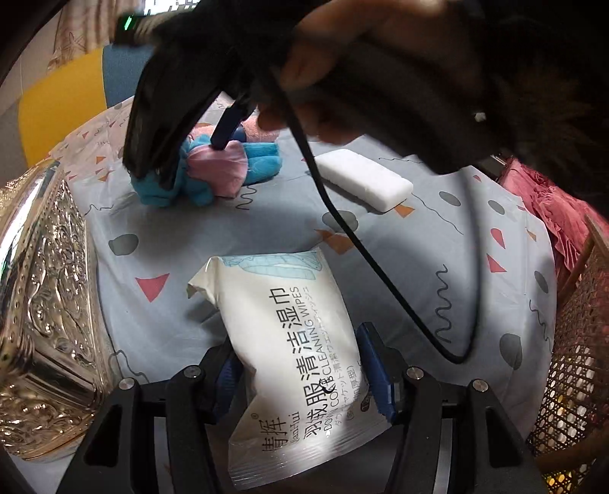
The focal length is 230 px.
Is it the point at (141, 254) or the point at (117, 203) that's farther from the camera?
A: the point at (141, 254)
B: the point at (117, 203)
B
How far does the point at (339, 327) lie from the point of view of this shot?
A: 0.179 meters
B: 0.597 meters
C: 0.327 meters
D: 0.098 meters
D
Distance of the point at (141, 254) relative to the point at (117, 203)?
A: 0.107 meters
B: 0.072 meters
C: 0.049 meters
A
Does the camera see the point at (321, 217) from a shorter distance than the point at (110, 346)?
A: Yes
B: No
B
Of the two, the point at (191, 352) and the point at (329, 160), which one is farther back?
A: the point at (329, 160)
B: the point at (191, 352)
A
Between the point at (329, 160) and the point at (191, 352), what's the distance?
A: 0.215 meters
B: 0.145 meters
A
